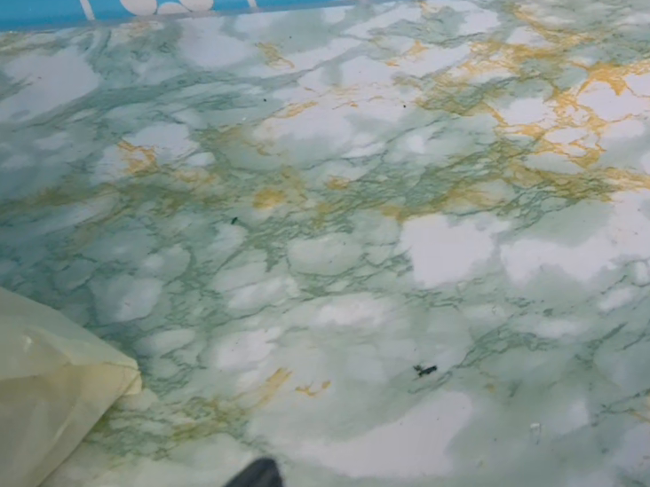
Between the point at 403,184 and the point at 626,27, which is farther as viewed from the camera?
the point at 626,27

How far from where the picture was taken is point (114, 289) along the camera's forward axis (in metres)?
0.342

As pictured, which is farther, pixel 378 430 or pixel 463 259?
pixel 463 259

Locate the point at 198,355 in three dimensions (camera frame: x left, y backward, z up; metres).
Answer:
(0.047, -0.305, -0.043)

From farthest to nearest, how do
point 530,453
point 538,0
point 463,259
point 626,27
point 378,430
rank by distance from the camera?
point 538,0 > point 626,27 > point 463,259 > point 378,430 > point 530,453

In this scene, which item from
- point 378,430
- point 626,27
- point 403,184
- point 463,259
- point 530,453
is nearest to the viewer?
point 530,453

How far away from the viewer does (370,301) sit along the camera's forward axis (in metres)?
0.291

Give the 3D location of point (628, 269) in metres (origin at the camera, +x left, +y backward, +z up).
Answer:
(-0.136, -0.254, -0.015)

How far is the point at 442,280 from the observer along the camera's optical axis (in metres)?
0.285

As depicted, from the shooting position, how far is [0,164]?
424 mm

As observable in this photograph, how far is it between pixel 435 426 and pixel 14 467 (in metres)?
0.144

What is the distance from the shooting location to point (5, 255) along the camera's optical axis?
376 mm

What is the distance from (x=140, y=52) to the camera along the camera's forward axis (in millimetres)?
467

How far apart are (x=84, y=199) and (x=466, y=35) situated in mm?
231

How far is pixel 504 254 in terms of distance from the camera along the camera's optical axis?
282mm

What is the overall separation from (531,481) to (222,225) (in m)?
0.197

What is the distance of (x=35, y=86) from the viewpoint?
46.7 cm

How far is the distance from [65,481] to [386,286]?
0.130 metres

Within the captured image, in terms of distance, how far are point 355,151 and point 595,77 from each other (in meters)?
0.151

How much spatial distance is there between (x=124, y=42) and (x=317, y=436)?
323 mm

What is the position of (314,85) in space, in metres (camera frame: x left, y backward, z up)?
(0.005, -0.399, 0.093)

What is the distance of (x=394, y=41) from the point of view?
0.409 metres

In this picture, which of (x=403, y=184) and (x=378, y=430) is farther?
(x=403, y=184)
